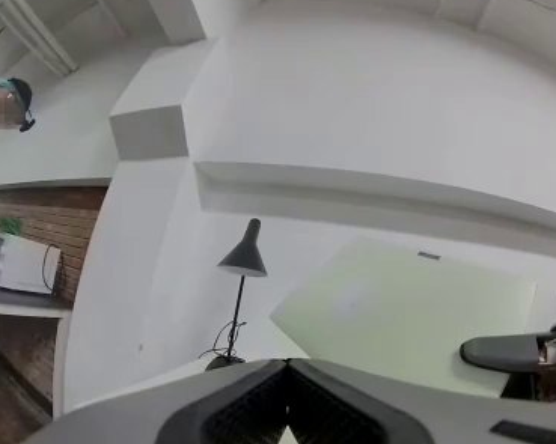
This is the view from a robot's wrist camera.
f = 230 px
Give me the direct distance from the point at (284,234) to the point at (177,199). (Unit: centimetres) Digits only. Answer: 45.1
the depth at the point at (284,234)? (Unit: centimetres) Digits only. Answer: 93.9
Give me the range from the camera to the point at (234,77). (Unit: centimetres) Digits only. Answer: 112.1
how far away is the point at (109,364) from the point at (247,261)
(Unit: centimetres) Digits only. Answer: 70.0
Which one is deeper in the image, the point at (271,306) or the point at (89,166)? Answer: point at (89,166)
